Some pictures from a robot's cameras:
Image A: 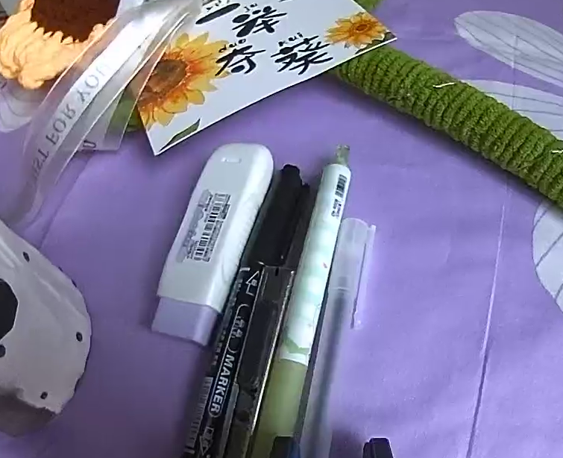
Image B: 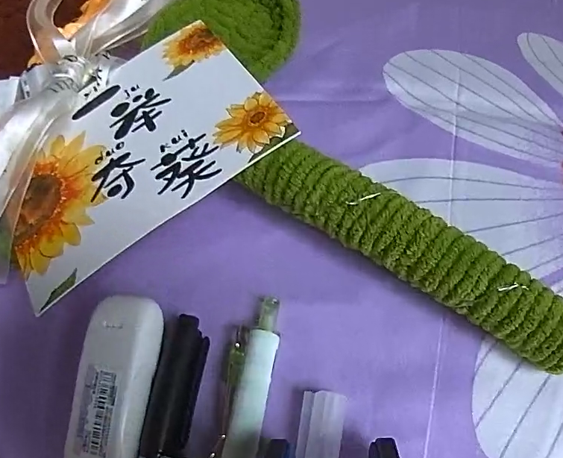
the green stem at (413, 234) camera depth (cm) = 13.0
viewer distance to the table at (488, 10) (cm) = 22.4
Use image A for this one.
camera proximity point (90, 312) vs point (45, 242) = point (90, 312)
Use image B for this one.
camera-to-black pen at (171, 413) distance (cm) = 12.7
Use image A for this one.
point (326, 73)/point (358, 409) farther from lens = point (326, 73)
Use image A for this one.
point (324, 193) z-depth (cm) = 15.9
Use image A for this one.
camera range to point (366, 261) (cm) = 15.4
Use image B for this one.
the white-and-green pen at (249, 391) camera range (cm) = 13.0
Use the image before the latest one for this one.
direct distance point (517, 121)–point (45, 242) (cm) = 20.7
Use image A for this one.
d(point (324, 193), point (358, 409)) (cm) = 7.4
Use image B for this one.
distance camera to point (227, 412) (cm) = 13.0
